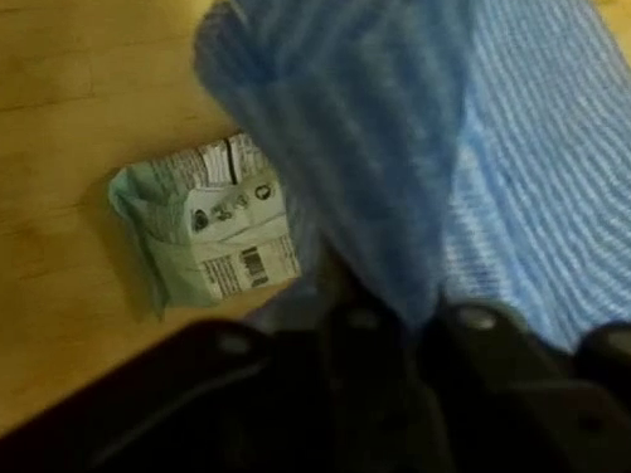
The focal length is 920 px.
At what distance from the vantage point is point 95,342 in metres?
0.502

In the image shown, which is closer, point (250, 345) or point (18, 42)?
point (250, 345)

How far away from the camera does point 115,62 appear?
1.398 ft

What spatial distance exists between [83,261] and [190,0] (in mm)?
148

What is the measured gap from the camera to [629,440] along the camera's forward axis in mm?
101

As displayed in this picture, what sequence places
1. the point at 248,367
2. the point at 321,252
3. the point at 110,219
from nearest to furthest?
the point at 248,367 < the point at 321,252 < the point at 110,219

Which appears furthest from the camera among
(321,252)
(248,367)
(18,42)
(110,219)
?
(110,219)

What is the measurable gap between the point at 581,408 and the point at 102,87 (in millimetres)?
360

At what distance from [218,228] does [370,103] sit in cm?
30.8

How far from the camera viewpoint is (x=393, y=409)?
0.338 feet

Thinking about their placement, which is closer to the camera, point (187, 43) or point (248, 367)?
point (248, 367)

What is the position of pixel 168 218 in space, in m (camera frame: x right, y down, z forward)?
(-0.070, -0.009, 0.432)

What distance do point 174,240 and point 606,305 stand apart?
0.280 m

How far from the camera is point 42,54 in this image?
412mm

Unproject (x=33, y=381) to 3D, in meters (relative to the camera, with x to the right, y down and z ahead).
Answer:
(-0.156, 0.081, 0.500)

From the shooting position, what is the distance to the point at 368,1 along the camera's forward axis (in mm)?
131

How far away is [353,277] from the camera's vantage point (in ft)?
0.474

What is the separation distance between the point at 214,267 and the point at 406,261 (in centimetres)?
31.7

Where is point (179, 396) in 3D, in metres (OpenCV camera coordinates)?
(-0.016, 0.019, 0.108)

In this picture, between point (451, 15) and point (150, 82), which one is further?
point (150, 82)

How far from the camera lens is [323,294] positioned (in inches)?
5.79

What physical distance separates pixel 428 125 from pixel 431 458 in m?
0.053

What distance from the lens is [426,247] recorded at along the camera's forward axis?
13.6 cm
